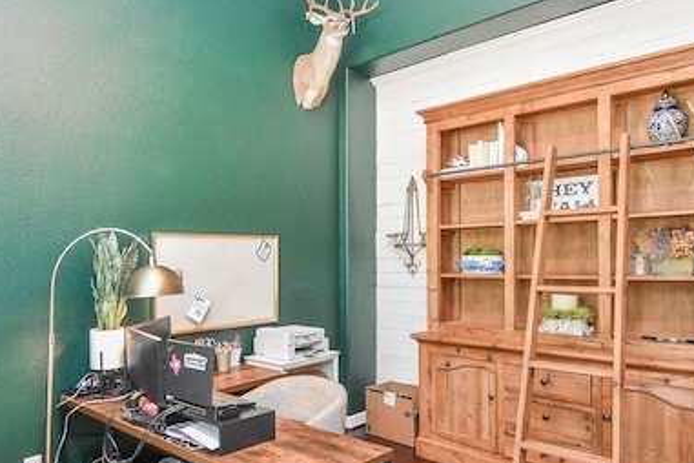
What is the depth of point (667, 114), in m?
2.947
